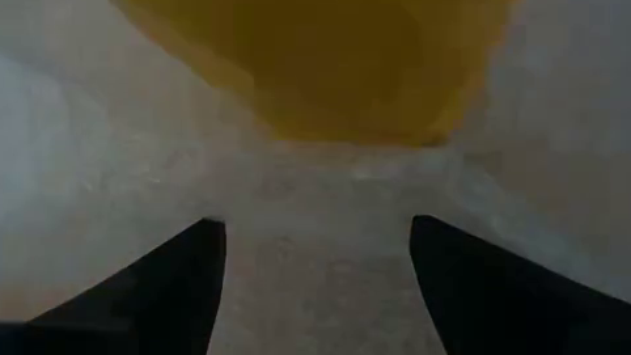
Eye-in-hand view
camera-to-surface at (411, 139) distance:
5 inches.
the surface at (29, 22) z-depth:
7 inches.
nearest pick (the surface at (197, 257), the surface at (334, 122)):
The surface at (197, 257).
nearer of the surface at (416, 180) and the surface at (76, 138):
The surface at (416, 180).
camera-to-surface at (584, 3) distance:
5 inches.
